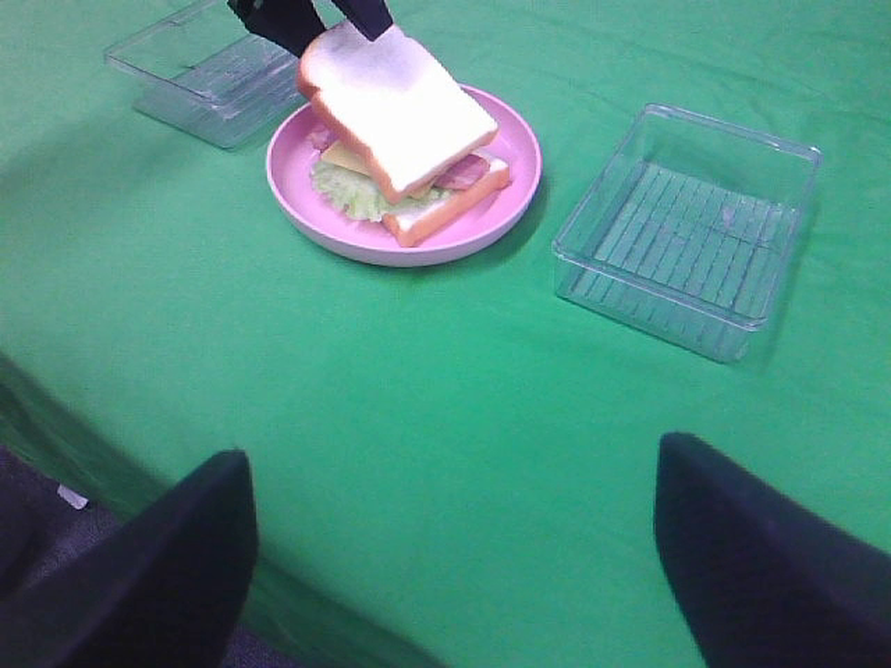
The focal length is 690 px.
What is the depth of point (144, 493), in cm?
42.6
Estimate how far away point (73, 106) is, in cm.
60.7
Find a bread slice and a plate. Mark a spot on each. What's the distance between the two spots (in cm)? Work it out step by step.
Bread slice: pixel (387, 98), depth ≈ 50.2 cm
Plate: pixel (357, 240), depth ≈ 49.3 cm
Offset in the image plane ≈ 10.5 cm
Depth offset = 50.2 − 49.3 = 0.9 cm
Total distance = √(offset in the image plane² + depth offset²) = √(10.5² + 0.9²) = 10.5 cm
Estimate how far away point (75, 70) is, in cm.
64.5
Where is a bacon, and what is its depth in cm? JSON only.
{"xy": [471, 167], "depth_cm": 51.5}
